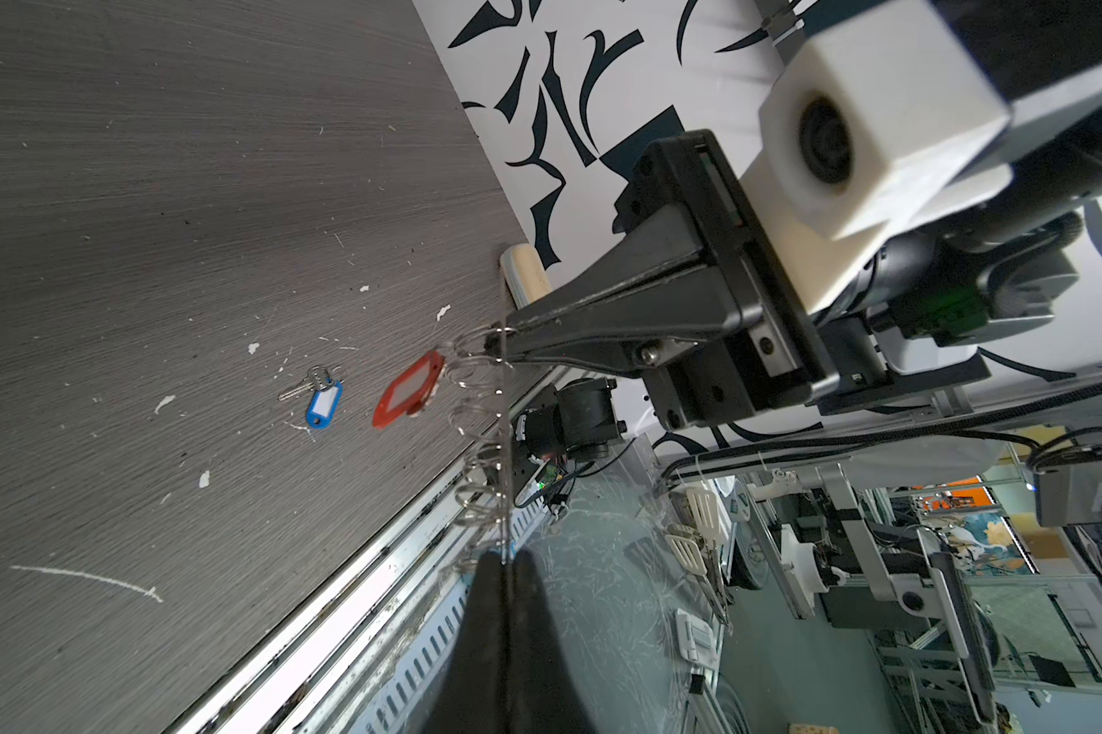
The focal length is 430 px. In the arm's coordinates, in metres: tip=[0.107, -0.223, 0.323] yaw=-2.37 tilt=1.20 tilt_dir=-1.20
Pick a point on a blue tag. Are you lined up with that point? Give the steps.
Blue tag: at (323, 405)
Going straight down, the gripper lands at: (161, 614)
Offset right in the image ≈ 0.071 m
Offset up in the image ≈ 0.156 m
Image right, in the arm's axes = (cos(yaw), sin(yaw)) = (cos(-2.37), sin(-2.37)) = (-0.717, -0.697)
Image up, in the arm's axes = (-sin(yaw), cos(yaw)) = (0.697, -0.717)
Move = offset right × image right + offset up × image up = 0.071 × (-0.717, -0.697) + 0.156 × (0.697, -0.717) = (0.058, -0.161) m
Goal = tip + move = (0.107, -0.223) + (0.058, -0.161) = (0.165, -0.384) m
Distance to move = √(0.058² + (-0.161)²) = 0.171 m
Lined up (within 0.02 m)? 0.171 ≥ 0.02, so no
